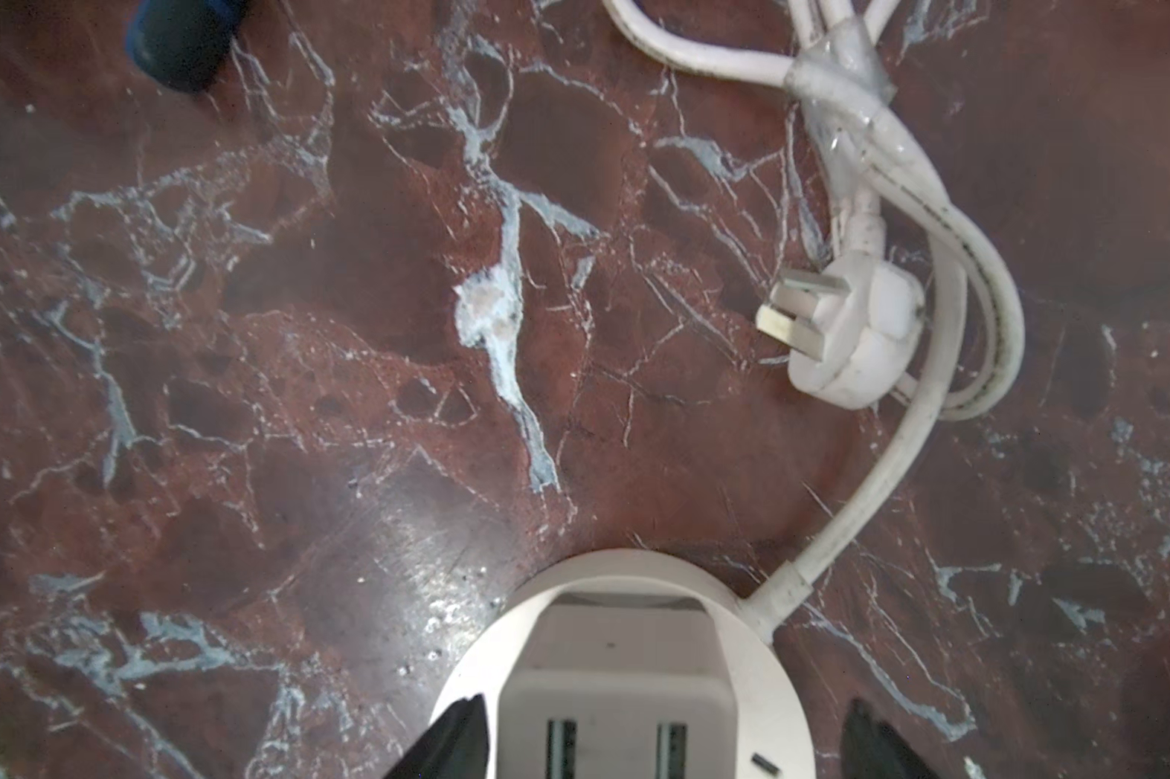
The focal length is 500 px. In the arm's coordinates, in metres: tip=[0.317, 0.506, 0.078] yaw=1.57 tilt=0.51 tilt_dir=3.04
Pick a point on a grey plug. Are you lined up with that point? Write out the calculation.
Grey plug: pixel (619, 741)
Going straight down, the gripper lands at: (659, 726)
Error right in the picture ≈ -0.007 m
Error up in the picture ≈ 0.004 m
Picture right, in the arm's axes = (cos(yaw), sin(yaw)) = (cos(1.57), sin(1.57)) = (0.001, 1.000)
Picture up, in the arm's axes = (-sin(yaw), cos(yaw)) = (-1.000, 0.001)
Move = error right × picture right + error up × picture up = -0.007 × (0.001, 1.000) + 0.004 × (-1.000, 0.001) = (-0.004, -0.007) m
Target = tip + move = (0.317, 0.506) + (-0.004, -0.007) = (0.313, 0.499) m
Length of the move = √((-0.004)² + (-0.007)²) = 0.008 m
Lined up (within 0.02 m)? 0.008 < 0.02, so yes
